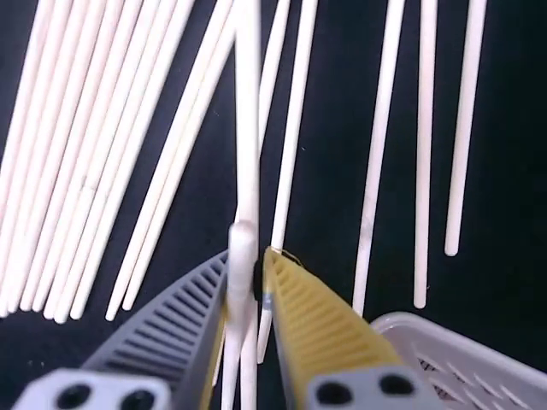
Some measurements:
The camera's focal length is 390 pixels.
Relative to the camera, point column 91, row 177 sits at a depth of 0.163 meters.
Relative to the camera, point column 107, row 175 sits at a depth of 0.162 meters.
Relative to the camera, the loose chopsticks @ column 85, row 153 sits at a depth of 0.159 meters.
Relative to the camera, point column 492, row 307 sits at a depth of 0.195 meters.
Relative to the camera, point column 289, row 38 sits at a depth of 0.150 meters.
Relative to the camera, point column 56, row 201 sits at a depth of 0.167 meters.
